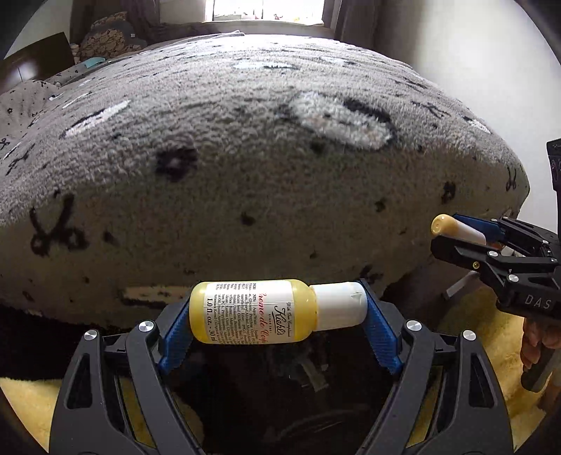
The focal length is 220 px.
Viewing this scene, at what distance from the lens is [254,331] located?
0.267ft

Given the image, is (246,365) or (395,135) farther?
(246,365)

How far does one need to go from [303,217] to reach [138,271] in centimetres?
13.0

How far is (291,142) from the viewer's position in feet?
0.43

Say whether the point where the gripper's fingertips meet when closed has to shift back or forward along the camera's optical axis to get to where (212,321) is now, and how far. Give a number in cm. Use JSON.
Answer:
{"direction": "back", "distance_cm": 5.1}

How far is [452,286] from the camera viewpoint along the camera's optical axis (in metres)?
0.59

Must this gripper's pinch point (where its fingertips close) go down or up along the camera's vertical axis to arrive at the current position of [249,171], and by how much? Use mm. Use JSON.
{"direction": "up", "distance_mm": 68}

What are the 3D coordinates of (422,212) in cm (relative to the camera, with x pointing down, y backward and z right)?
(-1.3, -17.4, 13.5)

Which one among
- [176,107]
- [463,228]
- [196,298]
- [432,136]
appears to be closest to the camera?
[196,298]

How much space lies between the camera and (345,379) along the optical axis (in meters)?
0.37

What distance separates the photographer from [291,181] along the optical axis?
5.26 inches

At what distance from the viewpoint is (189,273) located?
0.491 ft

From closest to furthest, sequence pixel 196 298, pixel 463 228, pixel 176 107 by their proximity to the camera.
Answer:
1. pixel 196 298
2. pixel 463 228
3. pixel 176 107

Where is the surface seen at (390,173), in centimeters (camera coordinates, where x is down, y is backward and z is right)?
(-3.9, -14.7, 8.3)

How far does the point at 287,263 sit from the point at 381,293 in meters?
0.17

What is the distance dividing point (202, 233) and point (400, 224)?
0.539ft

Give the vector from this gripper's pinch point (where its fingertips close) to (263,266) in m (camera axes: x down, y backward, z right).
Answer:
(-0.003, -0.033, -0.013)

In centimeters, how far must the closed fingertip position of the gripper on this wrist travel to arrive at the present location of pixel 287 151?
8.2

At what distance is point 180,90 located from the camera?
0.555 feet

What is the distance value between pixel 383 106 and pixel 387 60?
0.71m

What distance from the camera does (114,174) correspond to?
10.9 centimetres

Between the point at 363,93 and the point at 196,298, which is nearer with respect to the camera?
the point at 196,298

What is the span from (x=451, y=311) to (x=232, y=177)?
0.82 m

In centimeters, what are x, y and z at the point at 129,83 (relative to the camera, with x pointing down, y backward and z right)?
(-24.3, -23.9, -25.8)

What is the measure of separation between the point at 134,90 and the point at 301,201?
0.27m

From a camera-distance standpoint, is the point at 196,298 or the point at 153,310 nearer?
the point at 196,298

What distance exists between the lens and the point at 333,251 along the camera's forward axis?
0.568 feet
